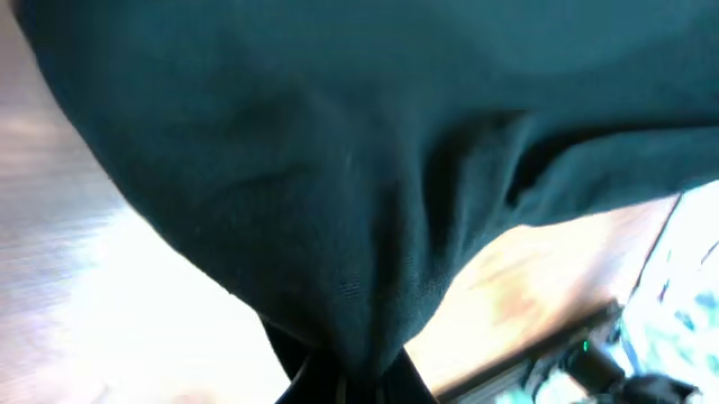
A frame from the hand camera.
Input: If the end effector travels 20 cm straight along where it's pointed, does it stop short of the black fabric at <383, 85>? Reply YES or NO.
Output: NO.
Input: Operator question: how far should I jog the arm left/right and up/down to center on the black fabric at <383, 85>?
Output: Right by 1.3 cm, up by 4.2 cm.
